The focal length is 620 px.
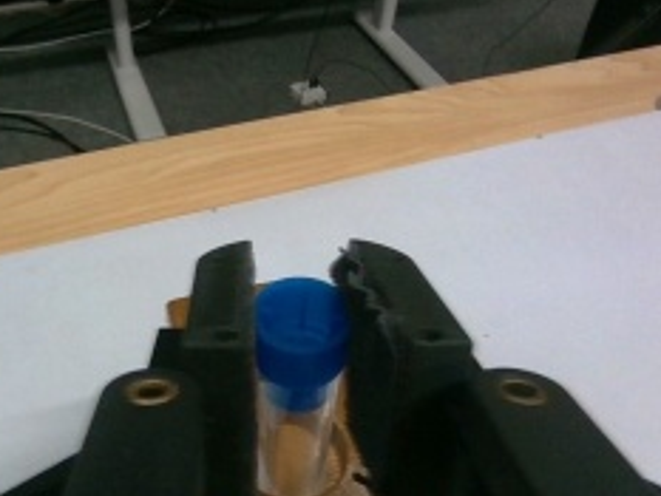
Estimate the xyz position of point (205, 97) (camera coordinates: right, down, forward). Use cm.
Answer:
(-31.7, -37.8, 153.7)

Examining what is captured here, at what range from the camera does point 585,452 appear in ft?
0.211

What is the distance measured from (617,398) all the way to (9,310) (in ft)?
0.807

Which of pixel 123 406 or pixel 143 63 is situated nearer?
pixel 123 406

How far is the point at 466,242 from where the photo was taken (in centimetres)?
30.8

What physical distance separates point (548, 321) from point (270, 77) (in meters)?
1.461

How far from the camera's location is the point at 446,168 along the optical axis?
0.350m

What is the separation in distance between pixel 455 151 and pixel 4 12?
1840 mm

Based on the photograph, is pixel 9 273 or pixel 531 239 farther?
pixel 531 239

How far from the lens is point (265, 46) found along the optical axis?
1764 millimetres

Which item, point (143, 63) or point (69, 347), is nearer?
point (69, 347)

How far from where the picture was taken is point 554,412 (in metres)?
0.071

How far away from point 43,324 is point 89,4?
6.208 feet

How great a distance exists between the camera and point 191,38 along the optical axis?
176.7 cm

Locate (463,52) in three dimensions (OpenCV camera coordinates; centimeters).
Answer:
(36.3, -54.8, 182.4)

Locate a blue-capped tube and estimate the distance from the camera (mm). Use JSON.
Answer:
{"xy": [299, 361], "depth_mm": 91}

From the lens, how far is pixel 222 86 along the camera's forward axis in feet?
5.191

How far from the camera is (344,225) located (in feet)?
1.008
